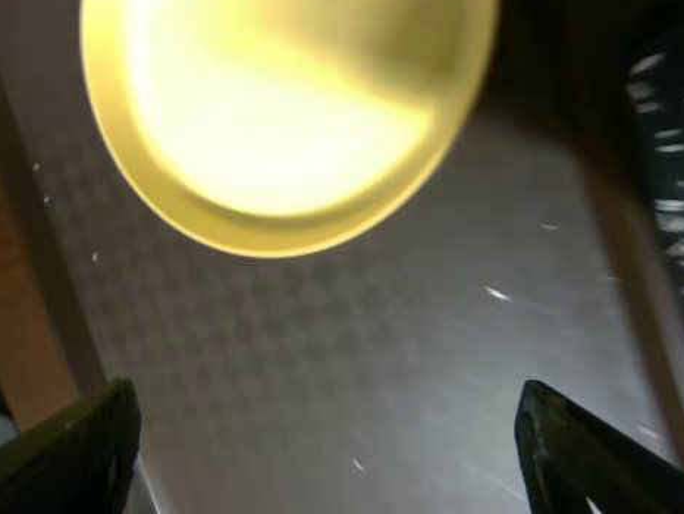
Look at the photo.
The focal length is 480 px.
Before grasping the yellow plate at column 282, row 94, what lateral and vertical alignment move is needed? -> It needs 18 mm to the left and 46 mm up.
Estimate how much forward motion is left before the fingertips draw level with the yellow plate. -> Estimated 142 mm.
